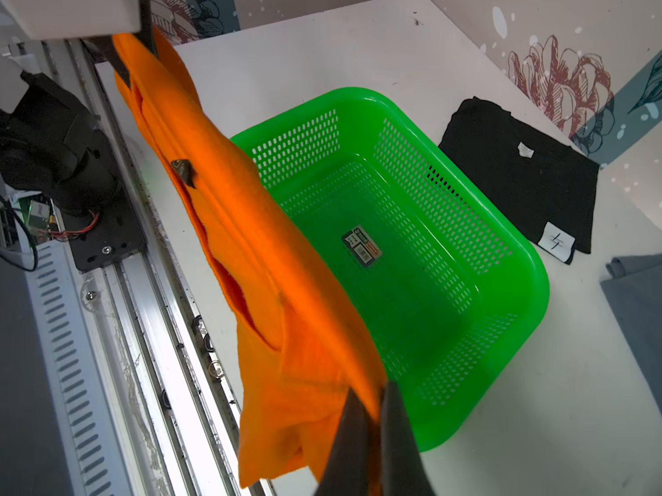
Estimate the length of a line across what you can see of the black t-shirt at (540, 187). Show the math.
Actual size ≈ 29.9 cm
Edge pixels: (445, 132), (592, 218)
Size in the image = √((592 - 445)² + (218 - 132)²) = 170 px
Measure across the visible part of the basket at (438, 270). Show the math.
Actual size ≈ 38.1 cm
Edge pixels: (322, 95), (494, 378)
Size in the image = √((494 - 322)² + (378 - 95)²) = 331 px
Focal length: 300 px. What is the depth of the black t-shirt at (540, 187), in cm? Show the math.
Depth = focal length × actual size / size in the image = 300 × 29.9 / 170 = 52.8 cm
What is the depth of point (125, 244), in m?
0.362
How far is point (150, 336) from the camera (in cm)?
33.3
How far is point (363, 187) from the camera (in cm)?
46.6
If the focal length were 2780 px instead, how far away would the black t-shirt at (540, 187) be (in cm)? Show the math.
Depth = focal length × actual size / size in the image = 2780 × 29.9 / 170 = 489.0 cm
